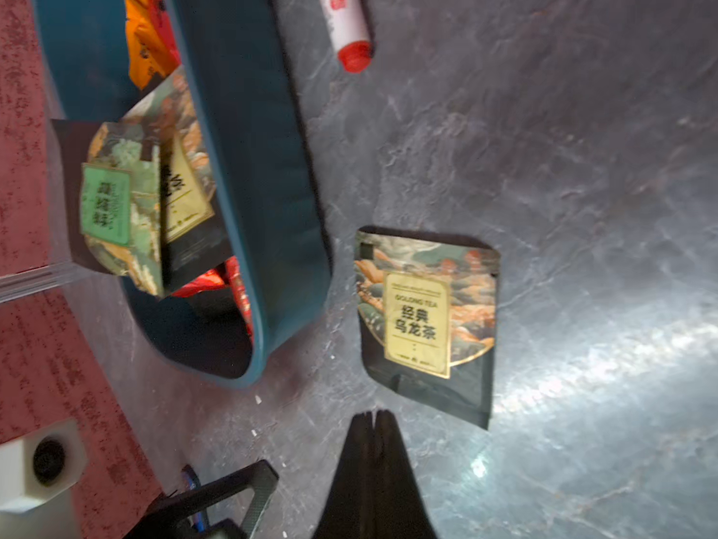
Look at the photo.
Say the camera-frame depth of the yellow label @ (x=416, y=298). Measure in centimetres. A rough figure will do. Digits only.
17
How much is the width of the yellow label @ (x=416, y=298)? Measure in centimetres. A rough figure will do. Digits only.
4
